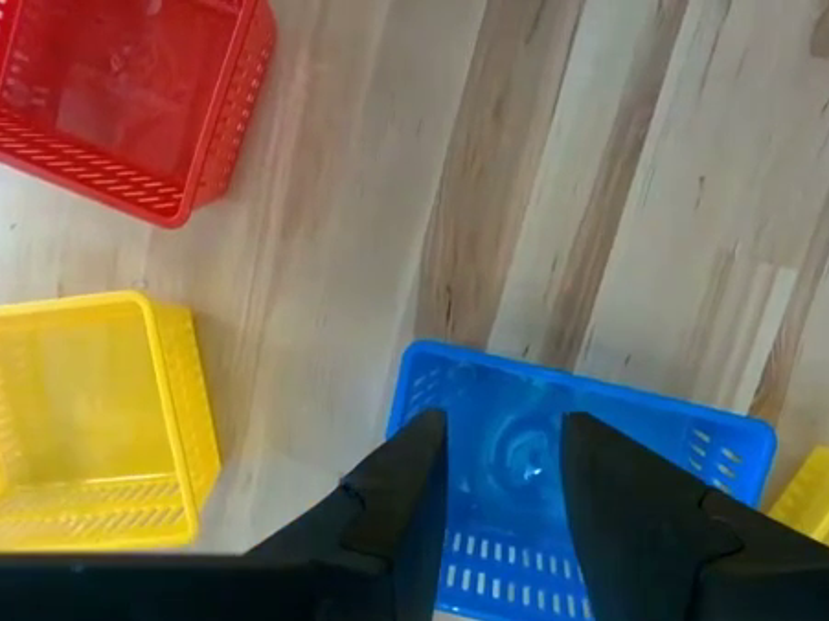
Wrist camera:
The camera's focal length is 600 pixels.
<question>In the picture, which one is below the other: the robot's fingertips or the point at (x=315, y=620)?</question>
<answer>the point at (x=315, y=620)</answer>
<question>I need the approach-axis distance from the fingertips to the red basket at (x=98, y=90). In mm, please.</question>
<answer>216</answer>
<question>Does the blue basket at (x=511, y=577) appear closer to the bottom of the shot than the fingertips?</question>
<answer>yes</answer>
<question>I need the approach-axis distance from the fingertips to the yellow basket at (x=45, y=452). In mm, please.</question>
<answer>184</answer>
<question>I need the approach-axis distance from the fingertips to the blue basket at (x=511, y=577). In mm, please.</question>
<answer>136</answer>
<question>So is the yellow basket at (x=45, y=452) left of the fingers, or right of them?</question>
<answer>left</answer>
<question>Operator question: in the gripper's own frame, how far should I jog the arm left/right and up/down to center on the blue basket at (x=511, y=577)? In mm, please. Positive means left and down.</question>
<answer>(-15, 155)</answer>
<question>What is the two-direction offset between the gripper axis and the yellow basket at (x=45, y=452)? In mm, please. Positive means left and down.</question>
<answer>(238, 115)</answer>
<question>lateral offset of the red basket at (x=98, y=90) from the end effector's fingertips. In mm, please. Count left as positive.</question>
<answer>189</answer>
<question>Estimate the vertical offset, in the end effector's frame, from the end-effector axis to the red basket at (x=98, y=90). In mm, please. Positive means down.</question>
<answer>-70</answer>
